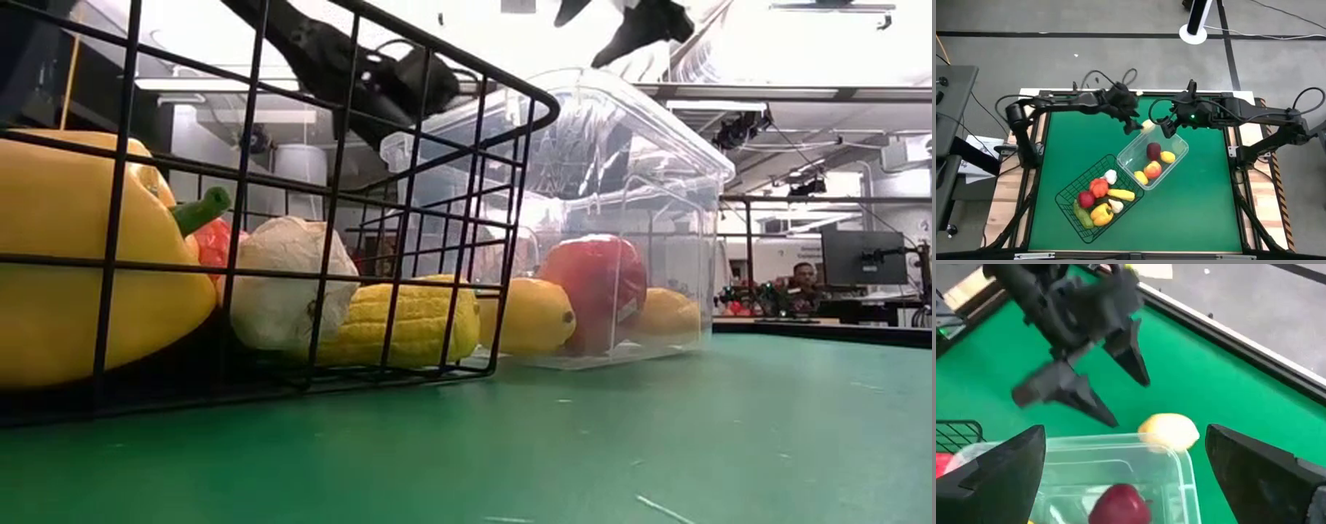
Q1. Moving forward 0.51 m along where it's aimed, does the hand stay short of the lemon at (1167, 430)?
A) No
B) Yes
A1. A) No

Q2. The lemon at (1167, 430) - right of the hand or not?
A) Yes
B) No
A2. A) Yes

